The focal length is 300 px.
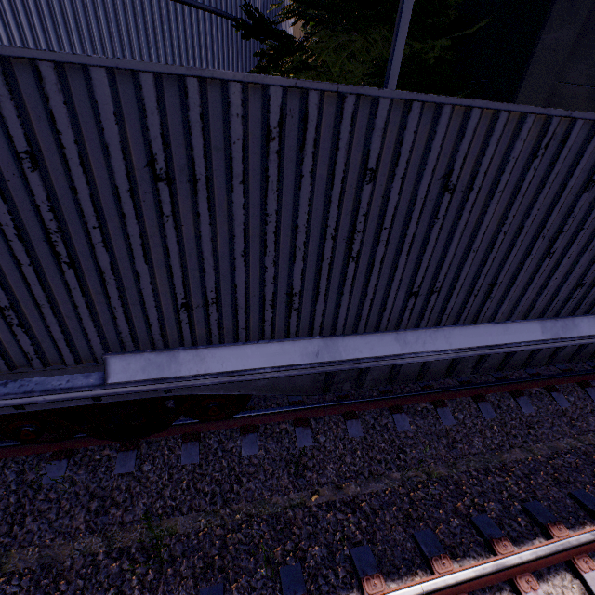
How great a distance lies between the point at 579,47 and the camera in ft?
22.3

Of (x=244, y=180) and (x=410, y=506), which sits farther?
(x=410, y=506)

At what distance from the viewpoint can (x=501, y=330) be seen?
13.1ft

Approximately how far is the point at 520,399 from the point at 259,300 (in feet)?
16.4

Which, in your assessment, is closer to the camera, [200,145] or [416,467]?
[200,145]

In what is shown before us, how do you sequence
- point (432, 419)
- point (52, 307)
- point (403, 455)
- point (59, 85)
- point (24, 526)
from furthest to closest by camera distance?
point (432, 419)
point (403, 455)
point (24, 526)
point (52, 307)
point (59, 85)

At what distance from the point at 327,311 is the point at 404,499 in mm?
2620

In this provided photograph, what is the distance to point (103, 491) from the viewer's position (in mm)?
3518

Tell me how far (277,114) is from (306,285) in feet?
5.05

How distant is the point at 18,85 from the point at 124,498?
13.2ft

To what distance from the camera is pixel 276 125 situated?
2.22 m

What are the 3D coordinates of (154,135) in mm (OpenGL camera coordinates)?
(-1004, 1142, -2094)

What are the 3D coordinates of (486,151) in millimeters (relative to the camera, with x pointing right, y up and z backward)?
(1702, 1317, -2676)

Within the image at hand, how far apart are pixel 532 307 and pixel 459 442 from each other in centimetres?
221

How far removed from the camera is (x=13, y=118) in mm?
1891

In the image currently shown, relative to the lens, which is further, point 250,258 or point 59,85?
point 250,258

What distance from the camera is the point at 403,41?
5277 millimetres

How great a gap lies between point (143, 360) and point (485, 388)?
17.5 feet

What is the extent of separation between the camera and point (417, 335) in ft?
12.2

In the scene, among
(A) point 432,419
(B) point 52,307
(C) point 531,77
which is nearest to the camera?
(B) point 52,307

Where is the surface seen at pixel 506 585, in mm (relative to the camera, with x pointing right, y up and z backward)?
(2136, -2945, -3045)

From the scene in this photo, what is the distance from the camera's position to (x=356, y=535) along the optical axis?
3.36m

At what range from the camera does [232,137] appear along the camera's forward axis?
2201 millimetres
